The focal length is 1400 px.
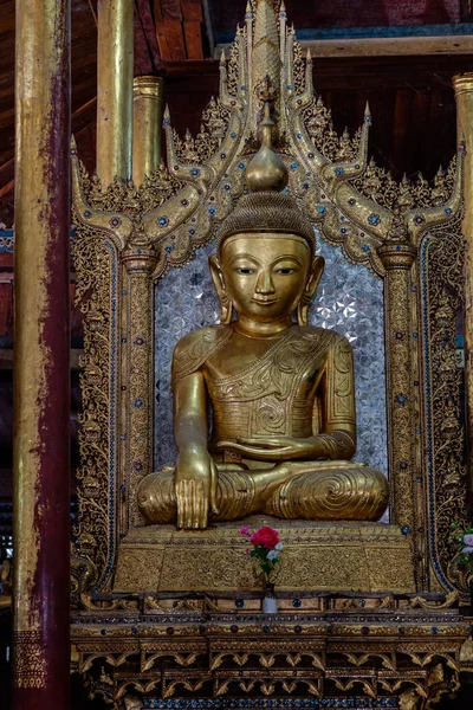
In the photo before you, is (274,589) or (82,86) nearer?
(274,589)

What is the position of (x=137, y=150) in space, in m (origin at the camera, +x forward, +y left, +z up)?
(11.53, 0.81, 1.68)

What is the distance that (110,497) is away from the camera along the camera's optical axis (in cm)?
767

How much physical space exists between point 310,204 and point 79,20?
14.9 ft

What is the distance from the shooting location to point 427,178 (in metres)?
13.9

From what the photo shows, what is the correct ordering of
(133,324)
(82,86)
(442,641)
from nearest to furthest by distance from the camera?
(442,641) → (133,324) → (82,86)

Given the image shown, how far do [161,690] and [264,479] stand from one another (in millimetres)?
1252

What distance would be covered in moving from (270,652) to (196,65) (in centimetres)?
658

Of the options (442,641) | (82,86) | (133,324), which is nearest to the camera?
(442,641)

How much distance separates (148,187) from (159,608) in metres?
2.70

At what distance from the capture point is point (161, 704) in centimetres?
671

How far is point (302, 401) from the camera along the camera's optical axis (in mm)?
7758

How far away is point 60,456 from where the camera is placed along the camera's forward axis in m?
6.87

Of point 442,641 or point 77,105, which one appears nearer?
point 442,641

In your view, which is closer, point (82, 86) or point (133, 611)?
point (133, 611)

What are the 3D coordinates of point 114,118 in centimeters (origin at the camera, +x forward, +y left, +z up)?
(1002, 88, 169)

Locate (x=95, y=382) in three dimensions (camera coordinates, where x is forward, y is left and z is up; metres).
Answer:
(7.81, 0.79, -0.16)

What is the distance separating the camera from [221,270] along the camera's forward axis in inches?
316

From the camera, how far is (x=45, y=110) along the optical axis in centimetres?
723

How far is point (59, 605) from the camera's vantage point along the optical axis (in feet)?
21.8

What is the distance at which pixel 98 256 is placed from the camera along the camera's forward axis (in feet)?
26.3

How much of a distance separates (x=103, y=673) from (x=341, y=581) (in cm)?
125

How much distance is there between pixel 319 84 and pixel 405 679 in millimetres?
7109
